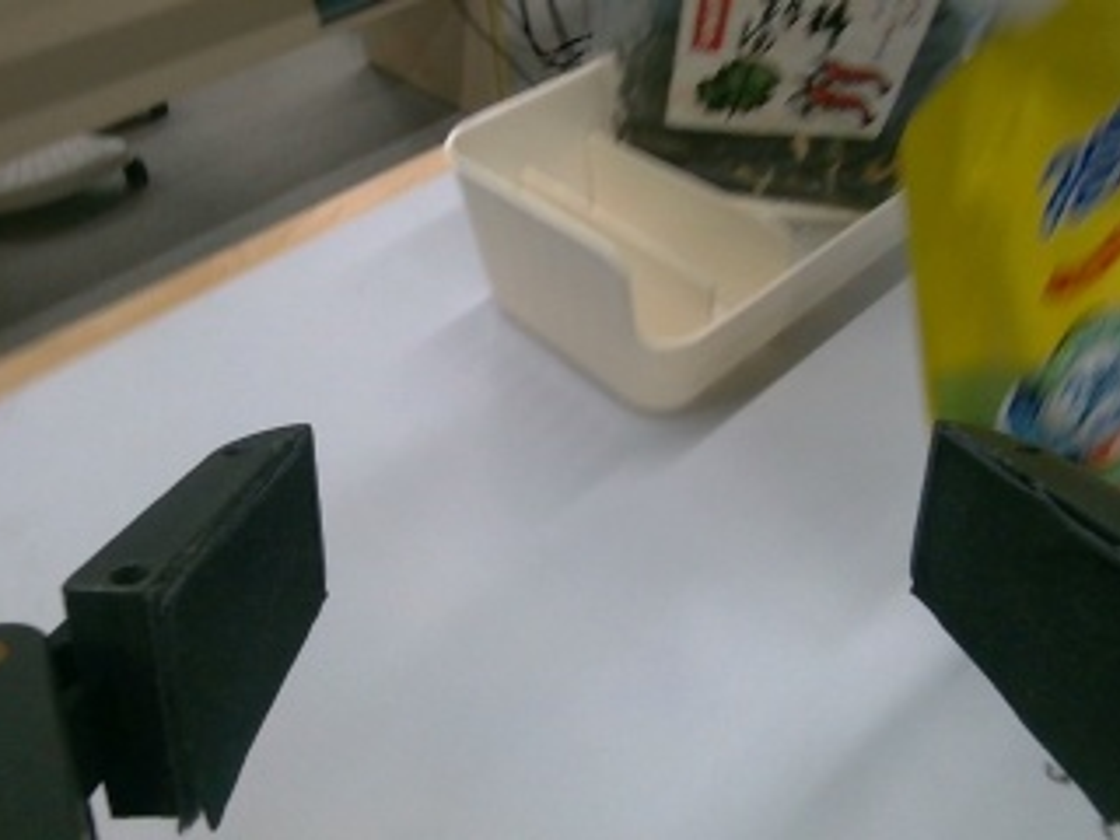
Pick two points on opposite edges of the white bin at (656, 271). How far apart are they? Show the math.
Actual size ≈ 17.5 cm
Edges: (448, 147), (798, 318)
Size in pixels = √((798 − 448)² + (318 − 147)²) = 390 px
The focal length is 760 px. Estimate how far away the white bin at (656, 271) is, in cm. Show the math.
Depth = focal length × actual size ÷ size in pixels = 760 × 17.5 ÷ 390 = 34.1 cm
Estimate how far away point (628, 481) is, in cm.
31.7
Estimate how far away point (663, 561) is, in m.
0.290
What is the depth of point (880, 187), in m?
0.378
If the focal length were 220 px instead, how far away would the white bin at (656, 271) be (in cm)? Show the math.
Depth = focal length × actual size ÷ size in pixels = 220 × 17.5 ÷ 390 = 9.9 cm
